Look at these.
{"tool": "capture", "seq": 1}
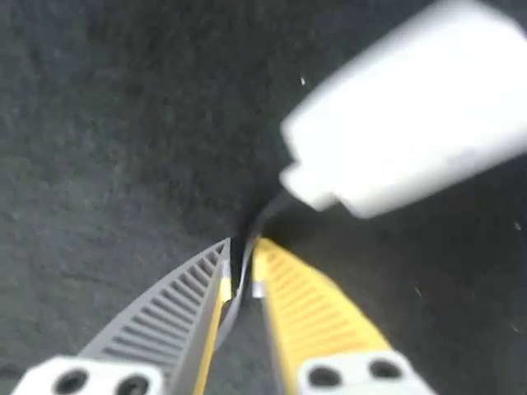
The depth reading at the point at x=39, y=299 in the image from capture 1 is 142 millimeters.
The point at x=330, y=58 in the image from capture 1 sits 105 millimeters from the camera.
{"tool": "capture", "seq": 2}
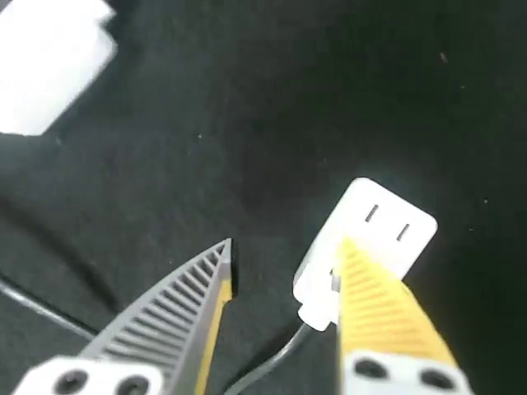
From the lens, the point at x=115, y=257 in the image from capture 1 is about 133 millimeters away.
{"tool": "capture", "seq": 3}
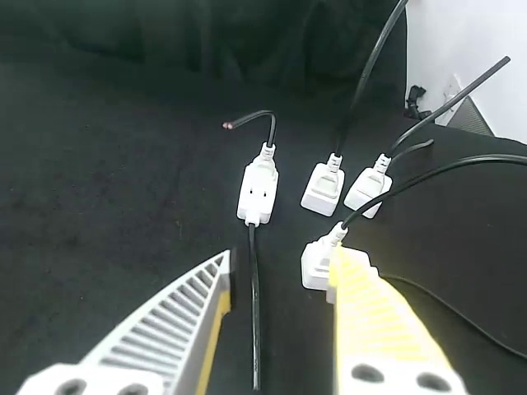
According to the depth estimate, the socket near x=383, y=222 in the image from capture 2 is 128 millimeters from the camera.
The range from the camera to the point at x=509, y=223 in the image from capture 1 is 114 millimeters.
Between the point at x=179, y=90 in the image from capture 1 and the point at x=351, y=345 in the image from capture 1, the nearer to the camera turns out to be the point at x=351, y=345 in the image from capture 1.
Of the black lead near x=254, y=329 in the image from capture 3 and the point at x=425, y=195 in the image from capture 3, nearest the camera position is the black lead near x=254, y=329 in the image from capture 3.
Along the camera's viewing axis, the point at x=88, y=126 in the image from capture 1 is 119 millimeters out.
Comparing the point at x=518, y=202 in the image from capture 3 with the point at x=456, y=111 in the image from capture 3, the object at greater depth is the point at x=456, y=111 in the image from capture 3.
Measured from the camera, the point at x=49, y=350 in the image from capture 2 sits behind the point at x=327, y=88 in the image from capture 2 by 22 millimeters.
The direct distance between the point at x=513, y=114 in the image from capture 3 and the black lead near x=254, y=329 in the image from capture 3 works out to 902 millimeters.
